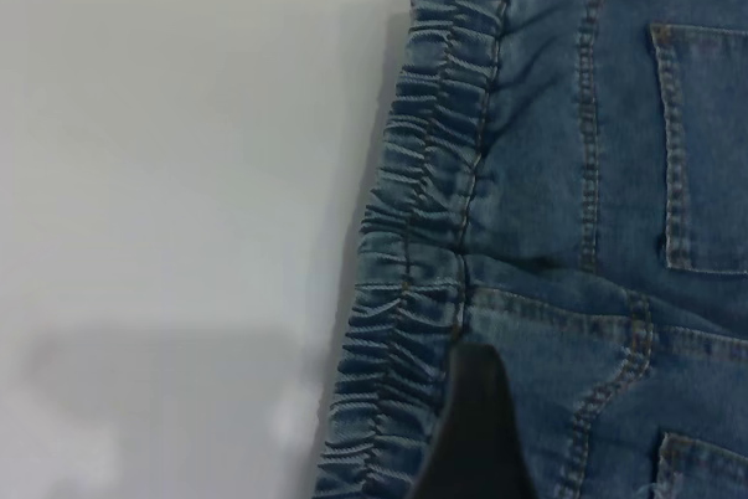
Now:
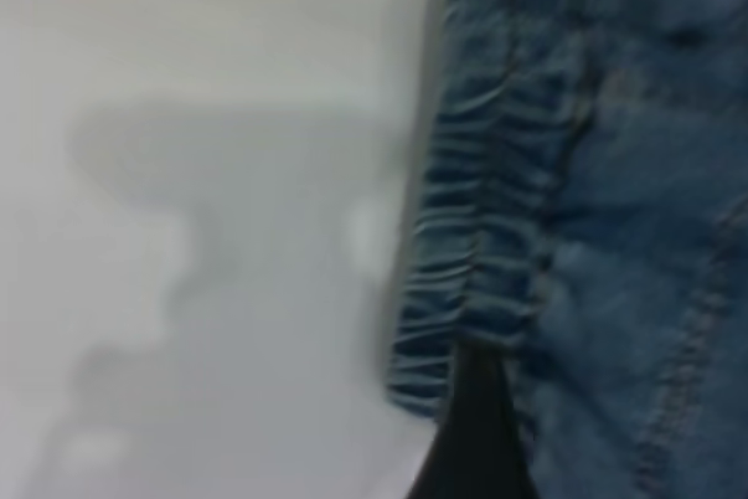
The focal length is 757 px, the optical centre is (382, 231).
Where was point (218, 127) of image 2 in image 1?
[188, 352]
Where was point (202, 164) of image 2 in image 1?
[174, 382]
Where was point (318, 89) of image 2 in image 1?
[267, 320]
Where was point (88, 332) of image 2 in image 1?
out of view
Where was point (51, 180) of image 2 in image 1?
[52, 399]
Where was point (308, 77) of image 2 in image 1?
[260, 311]
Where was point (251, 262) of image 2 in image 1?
[209, 463]
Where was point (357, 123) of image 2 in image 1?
[298, 345]
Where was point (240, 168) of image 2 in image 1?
[203, 384]
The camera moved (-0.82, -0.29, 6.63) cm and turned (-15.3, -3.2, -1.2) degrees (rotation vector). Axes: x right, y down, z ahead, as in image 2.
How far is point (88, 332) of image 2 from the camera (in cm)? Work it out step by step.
Same point in image 1: out of view, so can't triangulate
Depth by eye ~ 21.3 cm
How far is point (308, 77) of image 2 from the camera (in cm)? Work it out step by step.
Same point in image 1: (260, 311)
Lens distortion: small
Without the rotation = (260, 311) rotated by (15.3, 3.2, 1.2) degrees = (303, 105)
Disparity in y = 105 - 77 = 28 px
Pixels from centre = 105 - 231 = -126 px
Depth = (focal length * move down - pixels from centre * move ahead) / disparity = (757 * (-0.29) - (-126) * 6.63) / 28 = (-219.53 - (-835.38)) / 28 = 615.85 / 28 = 22.0 cm
